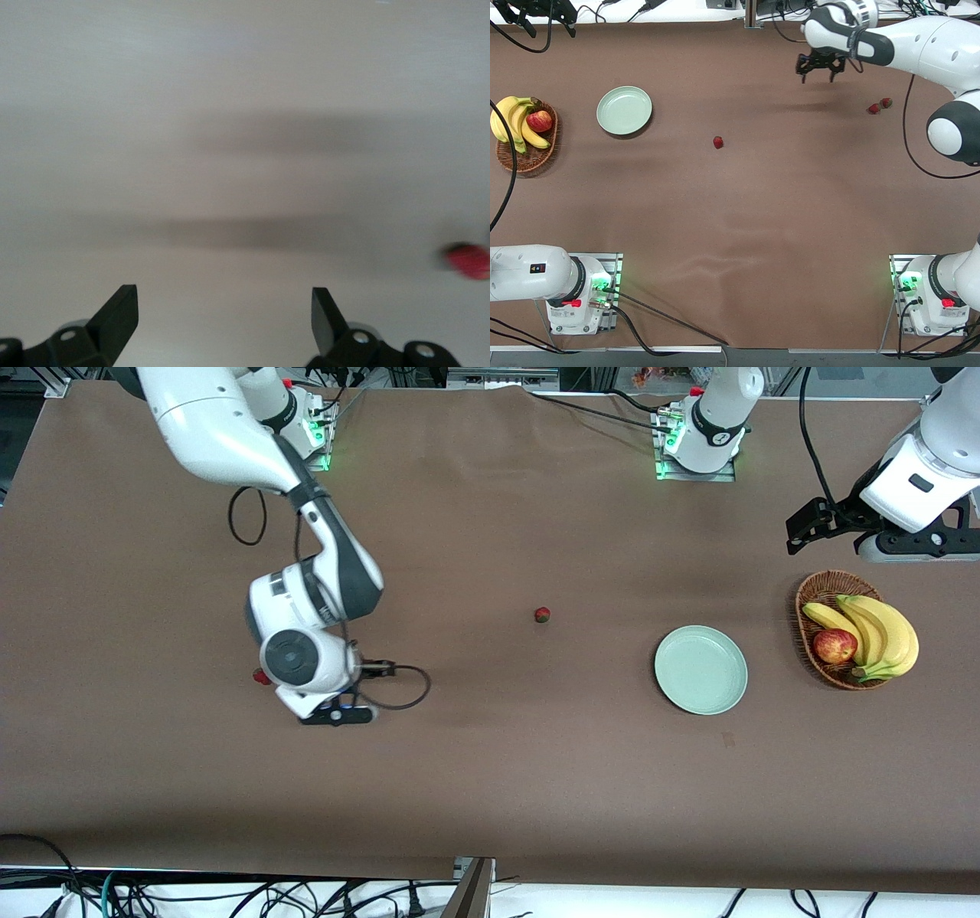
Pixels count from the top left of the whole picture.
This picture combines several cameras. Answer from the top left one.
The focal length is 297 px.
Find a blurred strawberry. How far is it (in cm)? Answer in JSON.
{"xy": [469, 260], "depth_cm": 25.4}
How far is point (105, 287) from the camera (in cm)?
27.5
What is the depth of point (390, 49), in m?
0.22
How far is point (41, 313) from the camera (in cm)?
28.4
